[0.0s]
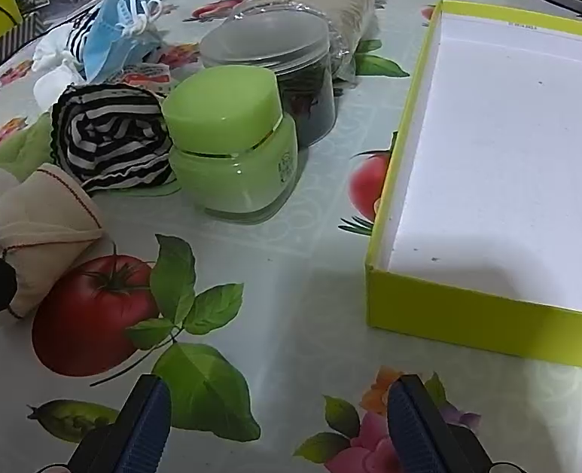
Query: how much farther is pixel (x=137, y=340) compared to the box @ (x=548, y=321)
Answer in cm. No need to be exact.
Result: roughly 5 centimeters
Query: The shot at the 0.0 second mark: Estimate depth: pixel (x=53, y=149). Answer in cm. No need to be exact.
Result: roughly 25 centimeters
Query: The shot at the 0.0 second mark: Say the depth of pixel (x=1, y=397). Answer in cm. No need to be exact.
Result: roughly 17 centimeters
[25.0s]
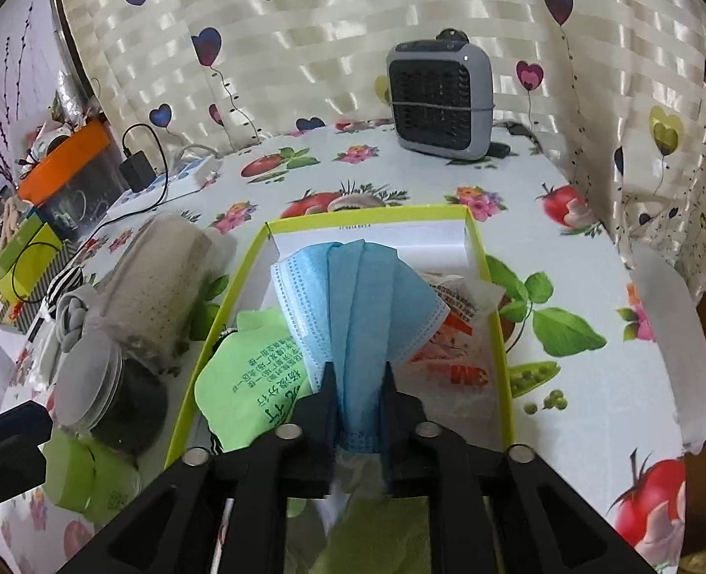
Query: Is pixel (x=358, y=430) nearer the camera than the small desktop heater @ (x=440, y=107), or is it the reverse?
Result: pixel (x=358, y=430)
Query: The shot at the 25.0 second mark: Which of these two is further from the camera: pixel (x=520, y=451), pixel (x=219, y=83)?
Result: pixel (x=219, y=83)
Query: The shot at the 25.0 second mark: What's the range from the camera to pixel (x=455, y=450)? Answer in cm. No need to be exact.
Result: roughly 7 centimeters
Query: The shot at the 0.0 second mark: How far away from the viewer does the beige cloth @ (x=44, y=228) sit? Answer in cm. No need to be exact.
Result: roughly 19 centimeters
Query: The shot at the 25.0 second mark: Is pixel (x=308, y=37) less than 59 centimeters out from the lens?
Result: yep
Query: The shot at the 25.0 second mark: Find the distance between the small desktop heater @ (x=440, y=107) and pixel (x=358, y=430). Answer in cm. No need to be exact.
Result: roughly 29 centimeters
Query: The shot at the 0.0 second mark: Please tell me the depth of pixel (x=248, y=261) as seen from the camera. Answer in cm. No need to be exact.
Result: roughly 20 centimeters
